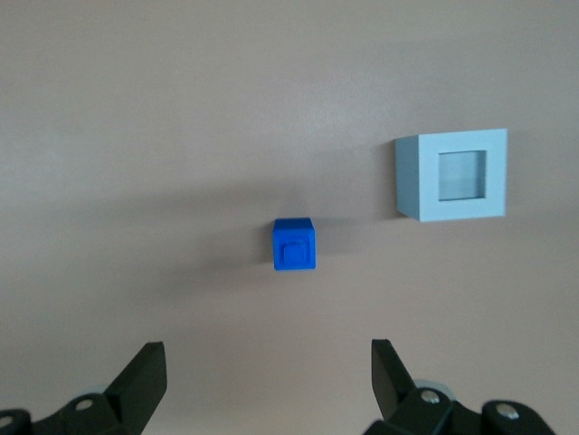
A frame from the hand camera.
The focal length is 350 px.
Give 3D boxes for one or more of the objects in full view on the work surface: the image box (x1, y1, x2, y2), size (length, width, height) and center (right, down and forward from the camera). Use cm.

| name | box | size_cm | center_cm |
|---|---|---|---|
| light blue box | [395, 129, 508, 222] | [9.5, 8.8, 8.0] | [17.3, -4.7, 38.8] |
| blue cube | [272, 218, 316, 271] | [4.9, 4.4, 7.2] | [0.5, 2.6, 40.1] |

